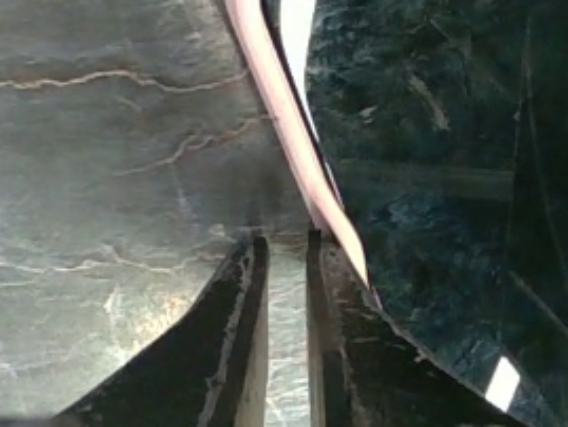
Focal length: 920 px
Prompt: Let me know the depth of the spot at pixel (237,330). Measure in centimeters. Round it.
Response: ~10 centimeters.

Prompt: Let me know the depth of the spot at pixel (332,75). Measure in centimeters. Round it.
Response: ~13 centimeters.

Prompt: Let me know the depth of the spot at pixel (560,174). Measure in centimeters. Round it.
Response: ~15 centimeters.

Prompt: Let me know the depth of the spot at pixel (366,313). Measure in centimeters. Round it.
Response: ~11 centimeters.

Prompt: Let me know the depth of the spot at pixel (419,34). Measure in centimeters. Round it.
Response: ~13 centimeters.

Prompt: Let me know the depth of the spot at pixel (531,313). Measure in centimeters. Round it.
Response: ~16 centimeters.

